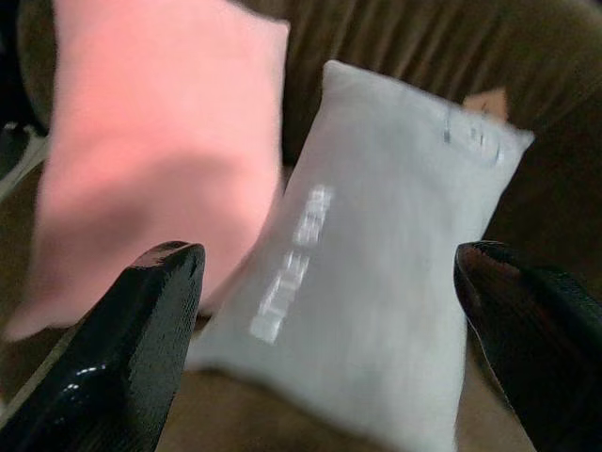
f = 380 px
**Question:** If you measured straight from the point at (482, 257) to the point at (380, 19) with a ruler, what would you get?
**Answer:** around 517 mm

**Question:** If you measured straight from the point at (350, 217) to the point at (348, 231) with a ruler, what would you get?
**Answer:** around 16 mm

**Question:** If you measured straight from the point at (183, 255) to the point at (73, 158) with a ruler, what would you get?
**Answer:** around 283 mm

